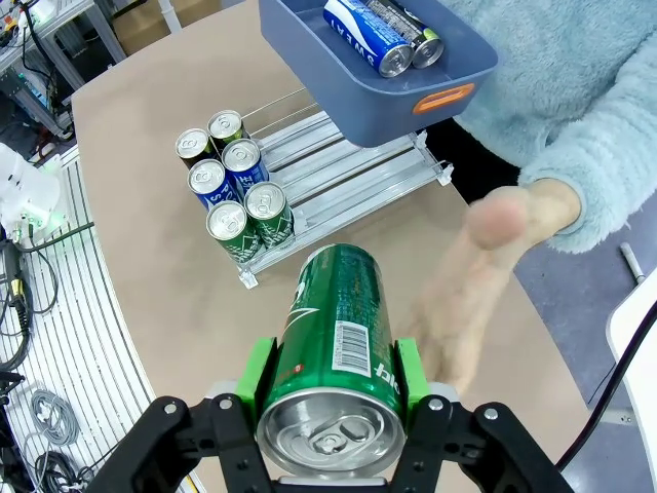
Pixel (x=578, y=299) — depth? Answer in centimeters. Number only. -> 142.8
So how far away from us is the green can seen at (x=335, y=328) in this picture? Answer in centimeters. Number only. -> 12.8
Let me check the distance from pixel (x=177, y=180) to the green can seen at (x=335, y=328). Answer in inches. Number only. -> 23.0
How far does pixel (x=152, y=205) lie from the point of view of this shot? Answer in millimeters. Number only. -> 607
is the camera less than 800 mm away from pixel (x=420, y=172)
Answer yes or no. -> yes
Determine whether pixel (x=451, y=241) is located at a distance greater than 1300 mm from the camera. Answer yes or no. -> no
